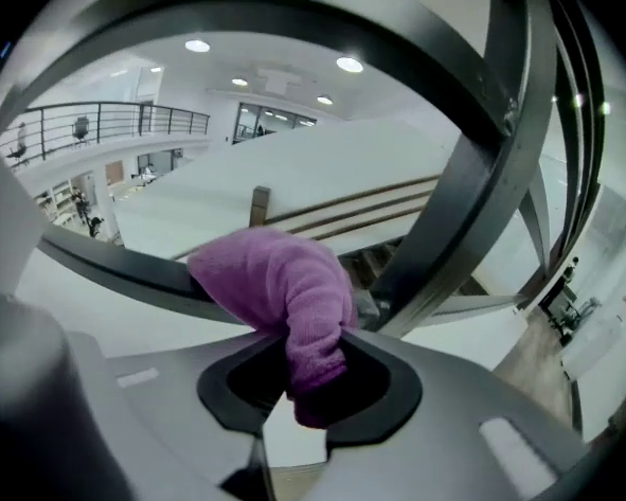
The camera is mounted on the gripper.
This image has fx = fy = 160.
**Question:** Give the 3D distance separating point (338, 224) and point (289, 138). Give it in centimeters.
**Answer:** ~95.0 cm

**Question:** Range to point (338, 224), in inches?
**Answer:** ~64.7 in

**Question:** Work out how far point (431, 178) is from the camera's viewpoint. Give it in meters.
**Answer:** ~1.430 m

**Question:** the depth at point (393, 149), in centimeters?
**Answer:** ~128.9 cm

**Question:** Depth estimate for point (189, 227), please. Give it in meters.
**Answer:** ~1.546 m

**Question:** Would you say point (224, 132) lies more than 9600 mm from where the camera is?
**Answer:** no

